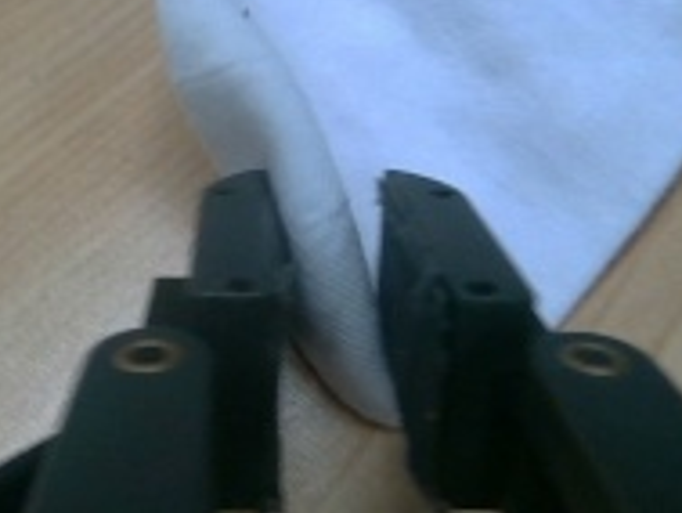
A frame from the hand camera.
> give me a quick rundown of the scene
Two black gripper fingers reach in from the bottom of the frame, on either side of a folded edge of white cloth. The cloth lies on a light brown wood-grain surface and runs out of the top of the frame. The image is a bit blurry.
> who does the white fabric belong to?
Can't tell who owns it from the photo.
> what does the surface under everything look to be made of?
Wood, or a wood-look laminate
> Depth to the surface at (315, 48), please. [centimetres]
11.5 cm
